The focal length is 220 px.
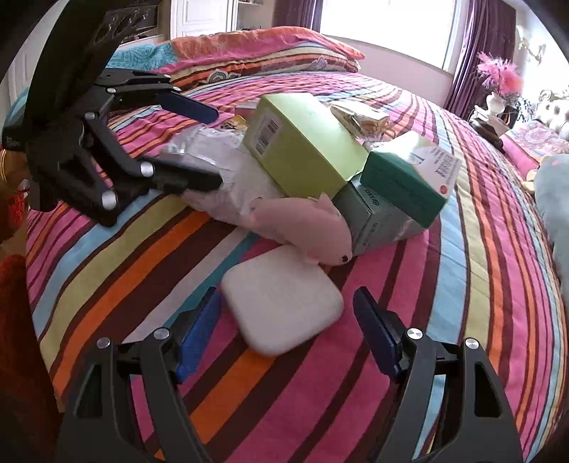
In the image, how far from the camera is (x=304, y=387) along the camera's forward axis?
3.67 inches

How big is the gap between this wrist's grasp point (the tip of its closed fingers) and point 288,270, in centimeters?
1.5

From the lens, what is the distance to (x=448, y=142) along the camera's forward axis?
1.268ft

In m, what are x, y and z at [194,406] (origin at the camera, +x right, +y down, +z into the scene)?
(-0.048, 0.089, 0.078)

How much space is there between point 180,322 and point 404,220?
14.3cm

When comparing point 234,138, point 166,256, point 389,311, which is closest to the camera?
point 389,311

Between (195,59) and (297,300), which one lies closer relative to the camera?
(297,300)

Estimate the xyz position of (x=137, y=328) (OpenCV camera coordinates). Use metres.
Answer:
(-0.091, 0.057, 0.100)

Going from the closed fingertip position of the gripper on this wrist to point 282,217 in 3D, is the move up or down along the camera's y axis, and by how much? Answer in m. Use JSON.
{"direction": "up", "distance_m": 0.046}

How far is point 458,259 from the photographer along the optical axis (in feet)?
0.51

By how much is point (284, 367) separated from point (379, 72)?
284.6 cm

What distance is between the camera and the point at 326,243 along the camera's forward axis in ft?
0.41

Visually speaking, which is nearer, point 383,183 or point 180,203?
point 383,183

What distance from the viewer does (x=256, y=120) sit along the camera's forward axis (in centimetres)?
14.4

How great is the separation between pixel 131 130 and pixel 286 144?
0.33 metres

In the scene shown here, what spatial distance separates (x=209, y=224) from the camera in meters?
0.16

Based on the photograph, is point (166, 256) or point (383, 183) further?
point (166, 256)

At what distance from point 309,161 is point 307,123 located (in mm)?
29

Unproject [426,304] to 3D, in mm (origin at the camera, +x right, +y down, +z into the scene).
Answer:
(99, 50, 128)

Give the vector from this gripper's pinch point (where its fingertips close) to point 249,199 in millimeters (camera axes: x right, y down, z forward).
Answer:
(-28, -60, 20)

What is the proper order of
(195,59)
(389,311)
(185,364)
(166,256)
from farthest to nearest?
1. (195,59)
2. (166,256)
3. (389,311)
4. (185,364)

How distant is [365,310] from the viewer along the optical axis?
99 millimetres

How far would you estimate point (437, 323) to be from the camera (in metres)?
0.12

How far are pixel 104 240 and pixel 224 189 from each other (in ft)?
0.39

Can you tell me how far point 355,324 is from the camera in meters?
0.12

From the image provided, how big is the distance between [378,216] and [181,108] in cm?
17.5

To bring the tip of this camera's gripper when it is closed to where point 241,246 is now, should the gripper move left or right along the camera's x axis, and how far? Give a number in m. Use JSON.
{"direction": "left", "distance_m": 0.033}
